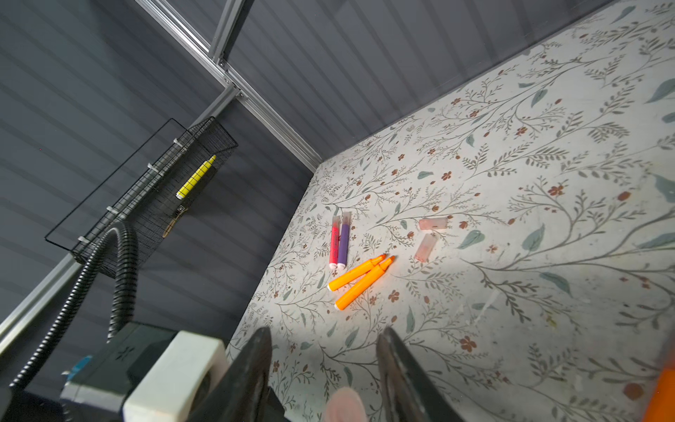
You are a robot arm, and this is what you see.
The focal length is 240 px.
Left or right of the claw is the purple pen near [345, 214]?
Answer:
right
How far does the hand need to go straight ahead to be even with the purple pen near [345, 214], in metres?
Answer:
about 0.400 m
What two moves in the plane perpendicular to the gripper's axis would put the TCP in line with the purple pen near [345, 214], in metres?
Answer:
right 0.051 m, down 0.165 m
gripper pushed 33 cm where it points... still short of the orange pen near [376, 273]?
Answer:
no
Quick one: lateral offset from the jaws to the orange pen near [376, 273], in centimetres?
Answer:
right 8.1 cm
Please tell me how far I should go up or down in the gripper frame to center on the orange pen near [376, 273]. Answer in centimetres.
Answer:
down 16.1 cm
